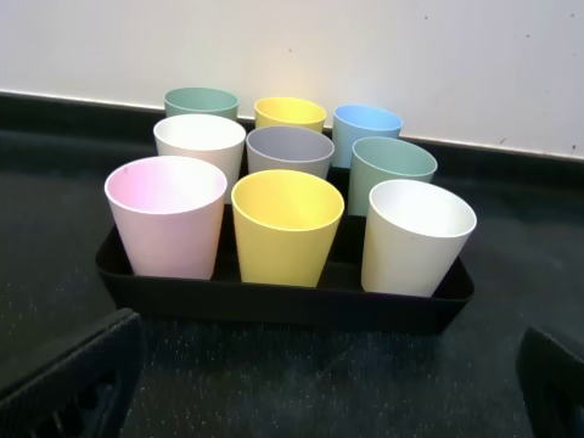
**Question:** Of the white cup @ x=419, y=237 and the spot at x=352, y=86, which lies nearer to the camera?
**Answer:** The white cup @ x=419, y=237.

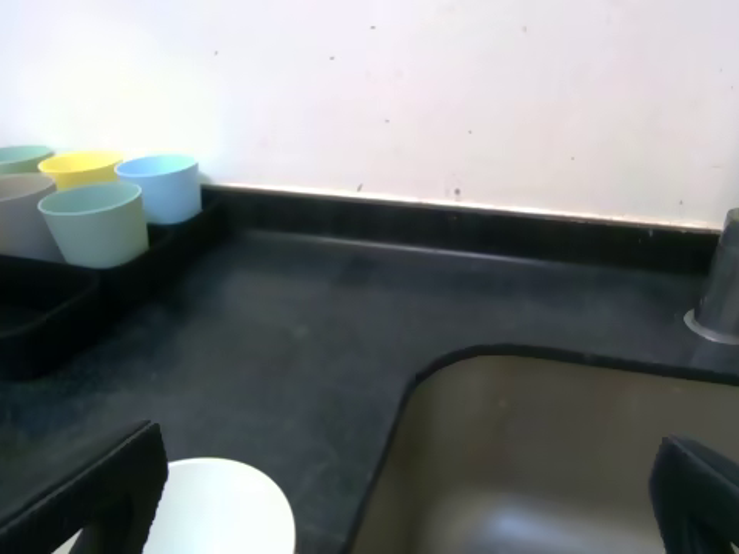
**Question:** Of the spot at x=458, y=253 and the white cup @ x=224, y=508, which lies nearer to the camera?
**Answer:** The white cup @ x=224, y=508.

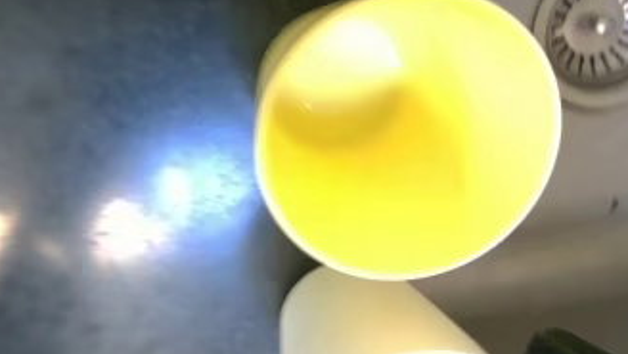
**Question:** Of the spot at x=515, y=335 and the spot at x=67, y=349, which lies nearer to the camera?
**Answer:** The spot at x=67, y=349.

